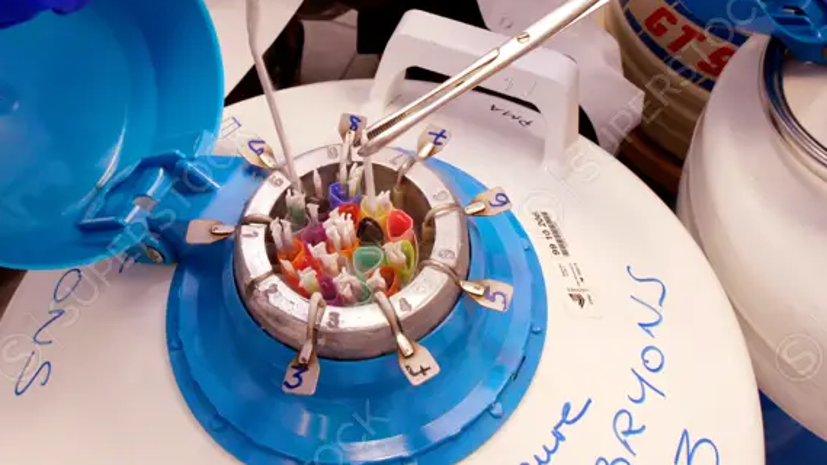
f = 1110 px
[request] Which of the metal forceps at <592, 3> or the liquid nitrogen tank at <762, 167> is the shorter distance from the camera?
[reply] Closer: the metal forceps
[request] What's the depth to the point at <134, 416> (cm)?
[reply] The point at <134, 416> sits about 55 cm away.
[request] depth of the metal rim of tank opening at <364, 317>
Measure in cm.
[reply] 53 cm or so.
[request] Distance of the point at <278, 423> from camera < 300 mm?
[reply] No.
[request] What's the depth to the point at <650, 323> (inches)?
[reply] Its depth is about 23 in.
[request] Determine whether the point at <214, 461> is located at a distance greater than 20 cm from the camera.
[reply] Yes.
